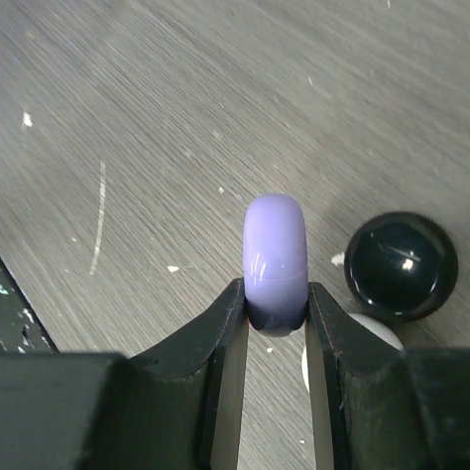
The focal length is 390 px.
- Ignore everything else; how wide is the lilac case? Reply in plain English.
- The lilac case measures 1.9 cm across.
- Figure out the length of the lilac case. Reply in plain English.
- Measured end to end, the lilac case is approximately 4.5 cm.
